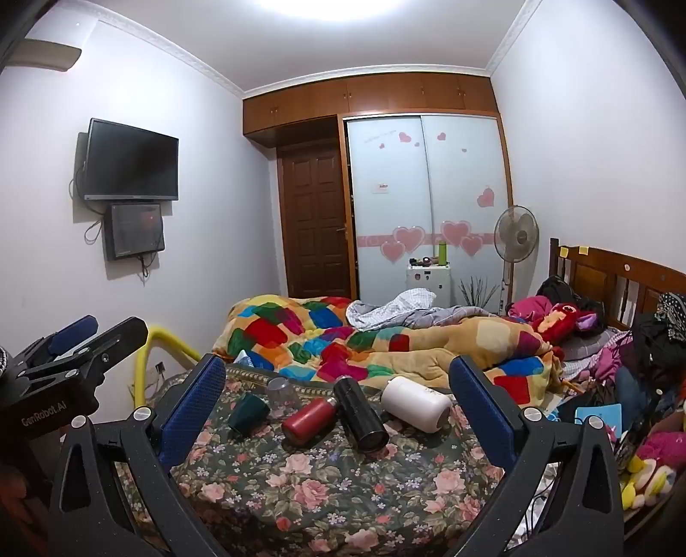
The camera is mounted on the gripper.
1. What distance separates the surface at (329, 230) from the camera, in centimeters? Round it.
The surface at (329, 230) sits about 298 cm away.
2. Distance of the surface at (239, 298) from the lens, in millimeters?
About 2339 mm from the camera.
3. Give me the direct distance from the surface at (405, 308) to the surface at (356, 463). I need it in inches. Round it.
They're about 33 in apart.
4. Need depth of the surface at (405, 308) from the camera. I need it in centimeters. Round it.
Depth: 117 cm.
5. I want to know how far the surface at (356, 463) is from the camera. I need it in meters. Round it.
I'd say 0.39 m.
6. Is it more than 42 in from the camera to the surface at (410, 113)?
Yep
